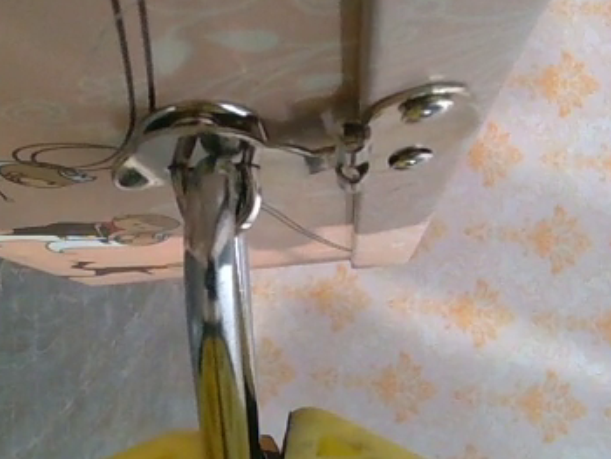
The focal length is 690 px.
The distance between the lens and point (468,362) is 62 cm.
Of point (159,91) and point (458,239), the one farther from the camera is point (458,239).
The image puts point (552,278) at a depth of 62 cm.
